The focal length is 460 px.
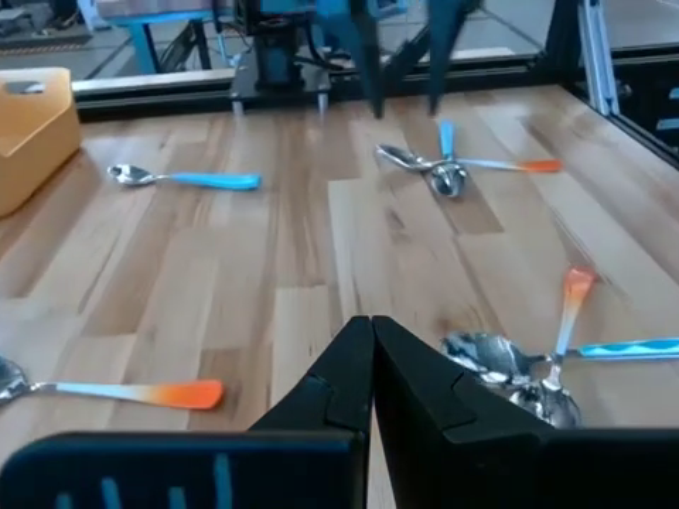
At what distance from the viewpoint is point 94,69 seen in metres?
3.428

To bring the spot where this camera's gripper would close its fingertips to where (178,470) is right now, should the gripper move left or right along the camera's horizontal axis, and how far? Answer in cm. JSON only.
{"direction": "left", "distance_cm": 2.0}

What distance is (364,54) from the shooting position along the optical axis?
314 millimetres

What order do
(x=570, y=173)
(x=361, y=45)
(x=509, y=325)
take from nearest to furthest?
(x=509, y=325) < (x=361, y=45) < (x=570, y=173)

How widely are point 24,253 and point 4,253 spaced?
0.017 meters

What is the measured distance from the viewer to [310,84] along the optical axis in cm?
57.8

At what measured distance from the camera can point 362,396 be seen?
0.067 meters

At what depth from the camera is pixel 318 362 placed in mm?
79

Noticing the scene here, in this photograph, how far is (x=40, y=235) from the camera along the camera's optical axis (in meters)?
0.382

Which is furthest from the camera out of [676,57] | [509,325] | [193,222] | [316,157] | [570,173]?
[676,57]

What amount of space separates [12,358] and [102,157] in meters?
0.282

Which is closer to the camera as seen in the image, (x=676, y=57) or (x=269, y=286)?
(x=269, y=286)

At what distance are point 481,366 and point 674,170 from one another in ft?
1.040

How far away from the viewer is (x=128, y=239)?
1.217 feet

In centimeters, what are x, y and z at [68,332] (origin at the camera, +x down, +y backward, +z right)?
(5.1, -29.1, -17.5)

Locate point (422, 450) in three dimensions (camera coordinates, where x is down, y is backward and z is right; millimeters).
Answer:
(29, -67, 12)

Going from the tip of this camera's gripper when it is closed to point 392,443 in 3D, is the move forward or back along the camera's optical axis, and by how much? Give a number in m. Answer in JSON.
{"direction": "back", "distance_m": 0.026}

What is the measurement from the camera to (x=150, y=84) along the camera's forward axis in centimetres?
62.9

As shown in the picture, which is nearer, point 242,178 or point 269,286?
point 269,286

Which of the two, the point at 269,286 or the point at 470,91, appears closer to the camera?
the point at 269,286

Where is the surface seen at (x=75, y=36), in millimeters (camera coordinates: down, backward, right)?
(-2065, -4265, -2492)

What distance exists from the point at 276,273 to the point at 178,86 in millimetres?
414

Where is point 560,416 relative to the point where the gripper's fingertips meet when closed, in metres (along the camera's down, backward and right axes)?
(0.059, -0.115, 0.101)

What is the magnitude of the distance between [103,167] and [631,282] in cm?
48.5

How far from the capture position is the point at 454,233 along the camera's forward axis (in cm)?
35.8

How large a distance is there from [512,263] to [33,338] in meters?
0.326

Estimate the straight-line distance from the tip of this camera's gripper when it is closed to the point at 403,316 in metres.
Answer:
0.186
